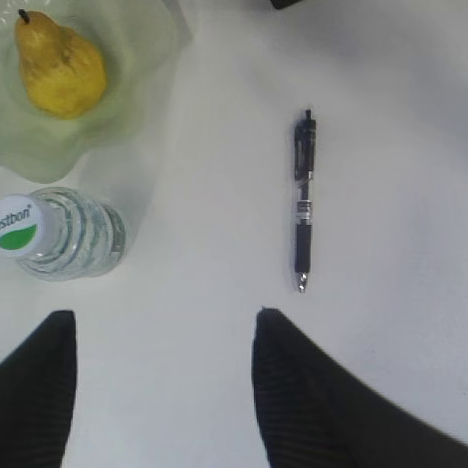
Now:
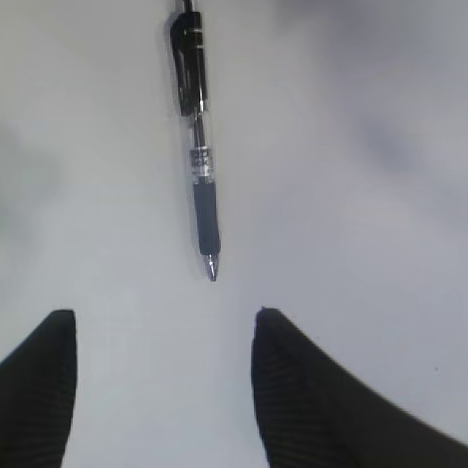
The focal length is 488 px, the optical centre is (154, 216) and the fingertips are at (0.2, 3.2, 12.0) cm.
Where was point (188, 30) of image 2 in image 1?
[306, 129]
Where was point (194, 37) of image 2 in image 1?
[310, 134]
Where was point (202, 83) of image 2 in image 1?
[311, 161]
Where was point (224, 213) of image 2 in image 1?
[315, 248]
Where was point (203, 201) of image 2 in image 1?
[302, 236]
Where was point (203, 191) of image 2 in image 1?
[303, 229]
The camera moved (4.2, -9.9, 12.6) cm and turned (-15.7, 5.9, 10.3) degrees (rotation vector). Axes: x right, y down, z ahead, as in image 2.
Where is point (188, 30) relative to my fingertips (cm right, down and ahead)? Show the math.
Same point in image 1: (306, 129)
Lens distortion: small
With the camera's turn undone = (306, 129) rotated by (15.7, -5.9, -10.3) degrees = (233, -39)
Disparity in y = -39 - 30 = -69 px
Pixels from centre = -39 - 216 = -255 px
Depth = (focal length * move down - pixels from centre * move ahead) / disparity = (488 * (-9.9) - (-255) * 12.6) / (-69) = (-4831.2 - (-3213)) / (-69) = -1618.2 / (-69) = 23.5 cm
Right of the camera = (x - centre x) * depth / focal length = (188 - 154) * 23.5 / 488 = 1.6 cm
Down from the camera = (y - centre y) * depth / focal length = (30 - 216) * 23.5 / 488 = -9.0 cm
From the fingertips = (right, down, depth) - fingertips = (1.6, -9.0, 23.5) - (0.2, 3.2, 12.0) = (1.4, -12.2, 11.5) cm
Between the fingers? no
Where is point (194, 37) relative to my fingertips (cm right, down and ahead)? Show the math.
Same point in image 1: (310, 134)
Lens distortion: small
With the camera's turn undone = (310, 134) rotated by (15.7, -5.9, -10.3) degrees = (238, -34)
Disparity in y = -34 - 37 = -71 px
Pixels from centre = -34 - 216 = -250 px
Depth = (focal length * move down - pixels from centre * move ahead) / disparity = (488 * (-9.9) - (-250) * 12.6) / (-71) = (-4831.2 - (-3150)) / (-71) = -1681.2 / (-71) = 23.7 cm
Right of the camera = (x - centre x) * depth / focal length = (194 - 154) * 23.7 / 488 = 1.9 cm
Down from the camera = (y - centre y) * depth / focal length = (37 - 216) * 23.7 / 488 = -8.7 cm
From the fingertips = (right, down, depth) - fingertips = (1.9, -8.7, 23.7) - (0.2, 3.2, 12.0) = (1.7, -11.9, 11.7) cm
Between the fingers? no
